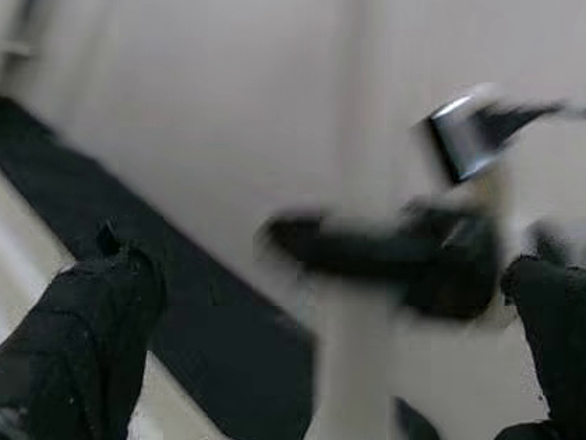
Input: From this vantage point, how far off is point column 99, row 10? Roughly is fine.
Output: approximately 82 cm
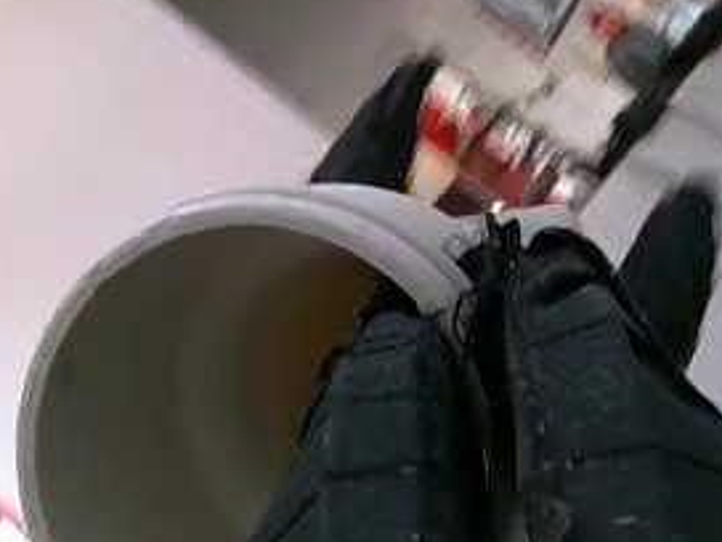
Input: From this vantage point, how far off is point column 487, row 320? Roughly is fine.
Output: approximately 10 cm
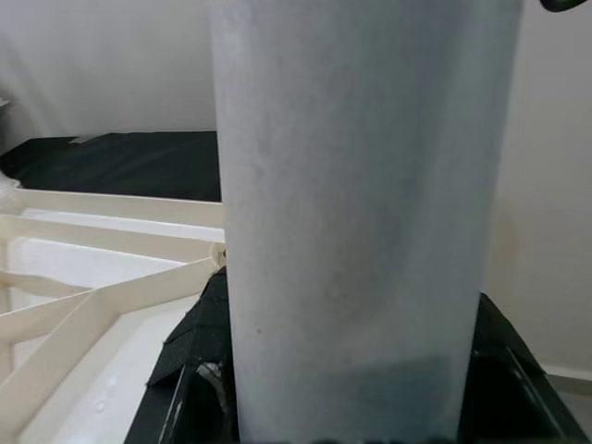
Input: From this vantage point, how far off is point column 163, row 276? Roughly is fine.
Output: approximately 29 cm
